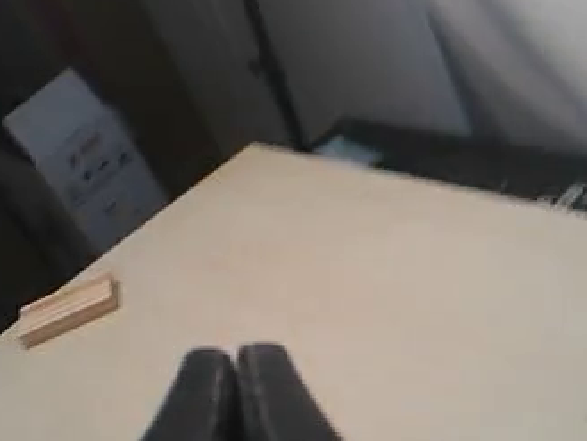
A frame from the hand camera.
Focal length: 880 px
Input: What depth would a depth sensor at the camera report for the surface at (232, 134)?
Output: About 197 centimetres.
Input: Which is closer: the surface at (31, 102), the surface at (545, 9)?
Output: the surface at (545, 9)
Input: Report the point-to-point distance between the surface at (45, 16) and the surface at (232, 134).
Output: approx 50 centimetres
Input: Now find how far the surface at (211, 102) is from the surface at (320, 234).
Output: I'd say 106 centimetres.
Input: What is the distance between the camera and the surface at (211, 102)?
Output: It's 194 centimetres away.
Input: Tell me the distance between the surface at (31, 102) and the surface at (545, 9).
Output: 97 centimetres
